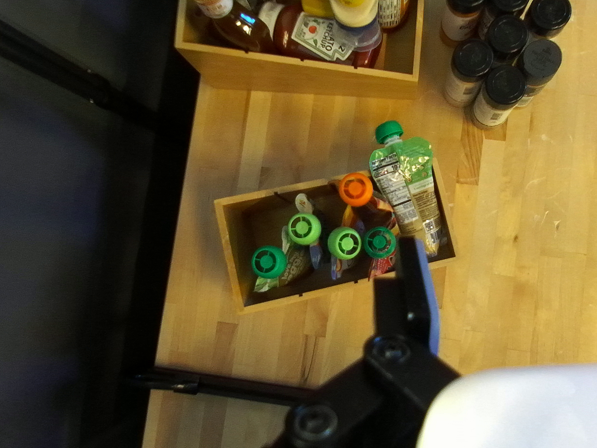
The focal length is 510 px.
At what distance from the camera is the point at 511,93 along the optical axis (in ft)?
1.711

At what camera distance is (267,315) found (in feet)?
2.157

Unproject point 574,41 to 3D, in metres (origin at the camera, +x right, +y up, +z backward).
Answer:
(0.355, 0.236, -0.617)

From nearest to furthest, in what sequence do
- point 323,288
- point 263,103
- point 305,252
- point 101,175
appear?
point 305,252 < point 323,288 < point 263,103 < point 101,175

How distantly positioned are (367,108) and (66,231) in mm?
433

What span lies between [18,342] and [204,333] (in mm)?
216

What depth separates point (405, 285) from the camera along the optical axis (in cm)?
12.1

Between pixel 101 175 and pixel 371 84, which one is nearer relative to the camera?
pixel 371 84

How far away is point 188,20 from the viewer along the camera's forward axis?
0.578 metres

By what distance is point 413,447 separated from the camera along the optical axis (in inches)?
4.24

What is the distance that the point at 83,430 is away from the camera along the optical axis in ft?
2.578

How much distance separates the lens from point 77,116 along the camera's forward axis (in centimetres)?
72.1

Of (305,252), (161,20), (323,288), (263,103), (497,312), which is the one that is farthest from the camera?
(161,20)

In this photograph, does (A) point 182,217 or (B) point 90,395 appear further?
(B) point 90,395

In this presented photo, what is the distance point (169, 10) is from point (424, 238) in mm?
630

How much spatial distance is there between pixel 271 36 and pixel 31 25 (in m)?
0.284

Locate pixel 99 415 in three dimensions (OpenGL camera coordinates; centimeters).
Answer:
(-30.3, -29.5, -82.2)

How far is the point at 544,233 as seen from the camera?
0.602m

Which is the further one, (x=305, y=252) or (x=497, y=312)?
(x=497, y=312)

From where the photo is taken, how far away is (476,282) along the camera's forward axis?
61.2cm

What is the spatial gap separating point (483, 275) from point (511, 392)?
1.879 feet

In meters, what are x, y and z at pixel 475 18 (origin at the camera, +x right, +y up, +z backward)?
(0.205, 0.238, -0.568)

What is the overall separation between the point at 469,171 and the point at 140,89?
547 millimetres
